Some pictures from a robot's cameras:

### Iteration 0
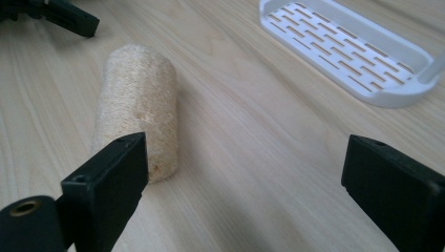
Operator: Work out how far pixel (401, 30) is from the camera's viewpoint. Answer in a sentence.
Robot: Seen from the camera, pixel (401, 30) lies at a depth of 21.8 cm.

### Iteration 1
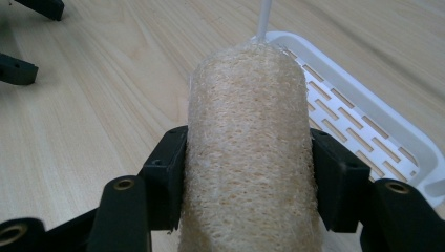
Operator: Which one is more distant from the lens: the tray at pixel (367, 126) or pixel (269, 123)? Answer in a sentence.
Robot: Between the tray at pixel (367, 126) and pixel (269, 123), the greater distance from the camera belongs to the tray at pixel (367, 126).
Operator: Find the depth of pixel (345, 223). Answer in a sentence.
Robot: Relative to the camera, pixel (345, 223) sits at a depth of 6.6 cm.
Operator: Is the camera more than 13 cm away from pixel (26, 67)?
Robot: Yes.
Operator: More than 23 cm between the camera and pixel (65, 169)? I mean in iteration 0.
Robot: No.
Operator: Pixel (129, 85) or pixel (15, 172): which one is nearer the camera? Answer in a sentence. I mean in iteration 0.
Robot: Checking pixel (129, 85) against pixel (15, 172), the one with less depth is pixel (129, 85).
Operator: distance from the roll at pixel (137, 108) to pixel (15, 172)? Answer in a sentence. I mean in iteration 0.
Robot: Between the roll at pixel (137, 108) and pixel (15, 172), the distance is 11.3 cm.
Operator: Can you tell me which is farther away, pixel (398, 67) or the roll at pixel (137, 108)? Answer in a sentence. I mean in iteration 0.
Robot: Between pixel (398, 67) and the roll at pixel (137, 108), the one lying at greater depth is pixel (398, 67).
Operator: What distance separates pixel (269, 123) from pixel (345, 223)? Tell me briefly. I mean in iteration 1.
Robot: As the crow flies, pixel (269, 123) to pixel (345, 223) is 3.7 cm.
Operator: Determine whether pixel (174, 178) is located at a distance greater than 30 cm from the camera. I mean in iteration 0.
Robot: No.
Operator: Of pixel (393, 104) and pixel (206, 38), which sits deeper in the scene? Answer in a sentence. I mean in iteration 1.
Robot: Of pixel (393, 104) and pixel (206, 38), the more distant from the viewpoint is pixel (206, 38).
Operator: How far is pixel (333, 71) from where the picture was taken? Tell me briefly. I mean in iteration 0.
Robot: In camera coordinates, pixel (333, 71) has a depth of 18.9 cm.
